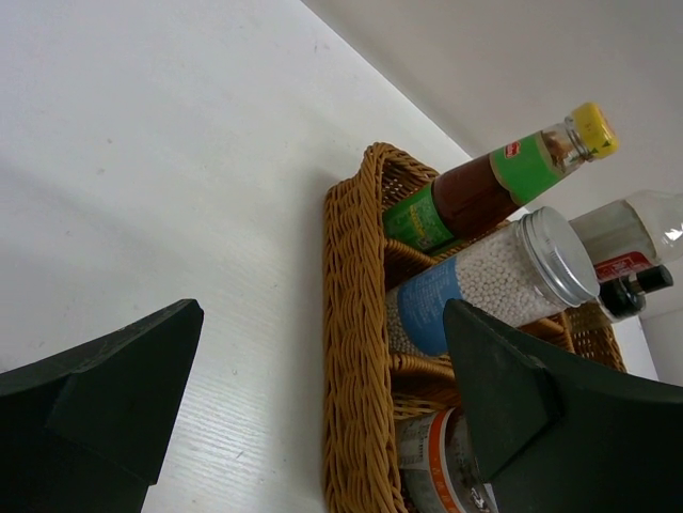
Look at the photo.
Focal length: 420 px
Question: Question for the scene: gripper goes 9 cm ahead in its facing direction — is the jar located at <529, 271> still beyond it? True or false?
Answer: false

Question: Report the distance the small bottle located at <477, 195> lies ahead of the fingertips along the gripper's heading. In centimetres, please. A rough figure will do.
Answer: 13 cm

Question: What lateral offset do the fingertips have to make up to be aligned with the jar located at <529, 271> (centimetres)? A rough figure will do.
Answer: right by 11 cm

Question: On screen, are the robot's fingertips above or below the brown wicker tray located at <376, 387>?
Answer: above

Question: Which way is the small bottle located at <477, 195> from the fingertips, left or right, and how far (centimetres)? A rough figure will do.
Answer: right by 10 cm

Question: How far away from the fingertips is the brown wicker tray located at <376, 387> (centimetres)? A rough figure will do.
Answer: 10 cm

